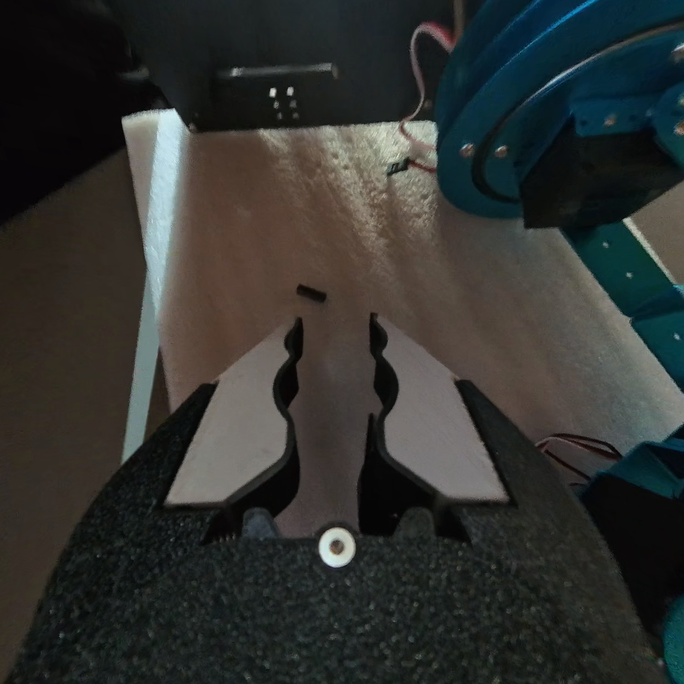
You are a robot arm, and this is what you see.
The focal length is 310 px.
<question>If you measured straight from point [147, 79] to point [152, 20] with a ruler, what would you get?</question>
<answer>12.0 cm.</answer>
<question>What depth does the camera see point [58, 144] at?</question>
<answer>20.7 cm.</answer>
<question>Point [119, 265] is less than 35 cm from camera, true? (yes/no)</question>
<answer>Yes.</answer>
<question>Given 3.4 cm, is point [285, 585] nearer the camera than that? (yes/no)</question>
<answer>No.</answer>
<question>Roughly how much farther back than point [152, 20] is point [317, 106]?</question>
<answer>4.9 cm.</answer>
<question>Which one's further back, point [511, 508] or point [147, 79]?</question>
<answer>Point [147, 79].</answer>
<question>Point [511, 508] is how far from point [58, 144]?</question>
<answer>31.1 cm.</answer>
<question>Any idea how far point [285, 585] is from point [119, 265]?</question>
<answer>19.2 cm.</answer>
